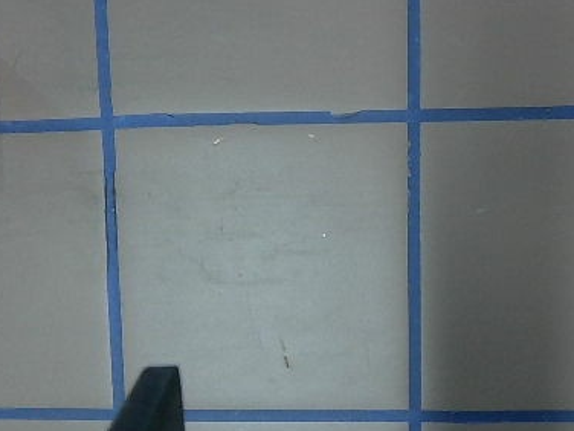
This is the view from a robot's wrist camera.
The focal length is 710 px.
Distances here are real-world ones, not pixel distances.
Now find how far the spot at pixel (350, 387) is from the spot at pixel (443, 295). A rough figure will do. roughly 10 centimetres
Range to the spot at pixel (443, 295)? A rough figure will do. Its depth is about 55 centimetres.
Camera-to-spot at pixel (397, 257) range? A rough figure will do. It's roughly 55 centimetres from the lens.
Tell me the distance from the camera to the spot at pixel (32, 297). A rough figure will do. About 60 centimetres.
